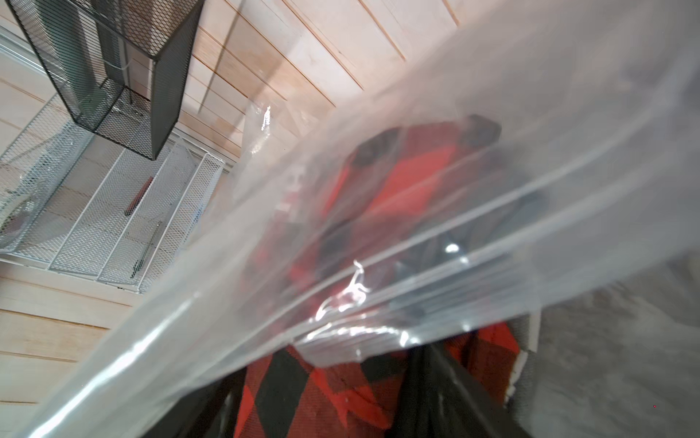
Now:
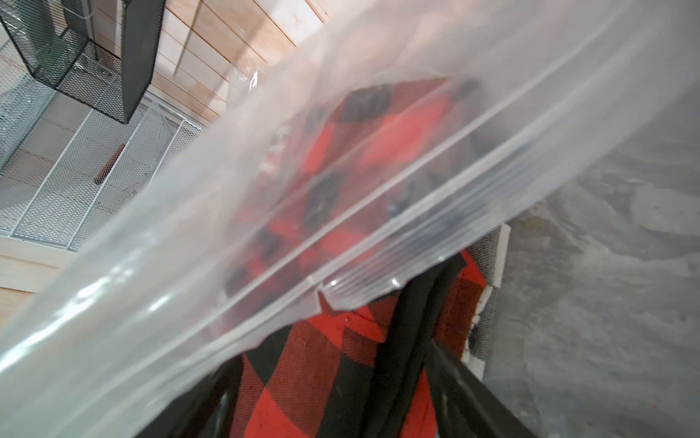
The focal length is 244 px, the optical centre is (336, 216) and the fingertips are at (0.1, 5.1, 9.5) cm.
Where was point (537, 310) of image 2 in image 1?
[585, 382]
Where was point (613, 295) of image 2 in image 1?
[679, 374]
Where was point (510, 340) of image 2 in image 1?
[553, 416]
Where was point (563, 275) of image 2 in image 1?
[613, 343]
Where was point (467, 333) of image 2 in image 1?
[502, 408]
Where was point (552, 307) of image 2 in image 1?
[603, 380]
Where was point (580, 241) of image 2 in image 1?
[630, 303]
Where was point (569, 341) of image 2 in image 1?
[627, 425]
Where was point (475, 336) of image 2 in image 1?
[512, 410]
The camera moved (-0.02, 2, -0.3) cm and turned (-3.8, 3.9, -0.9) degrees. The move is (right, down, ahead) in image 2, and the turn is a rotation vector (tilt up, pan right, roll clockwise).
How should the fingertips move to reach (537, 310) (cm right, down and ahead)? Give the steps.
In image 1: (585, 382)
Lens distortion: small, but non-square pixels can throw off triangulation
Estimated depth ≈ 13.1 cm
Right of the camera ≈ 10.9 cm
Down from the camera ≈ 4.7 cm
Offset = (right, down, depth) - fingertips = (10.9, 4.7, 13.1) - (0.1, 5.1, 9.5) = (10.8, -0.4, 3.6) cm
Would the fingertips close on that exact spot? no
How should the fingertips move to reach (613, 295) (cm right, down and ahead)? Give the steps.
In image 1: (679, 374)
Lens distortion: small, but non-square pixels can throw off triangulation
Estimated depth ≈ 11.4 cm
Right of the camera ≈ 13.0 cm
Down from the camera ≈ 3.4 cm
Offset = (right, down, depth) - fingertips = (13.0, 3.4, 11.4) - (0.1, 5.1, 9.5) = (12.9, -1.7, 1.9) cm
Would the fingertips close on that exact spot? no
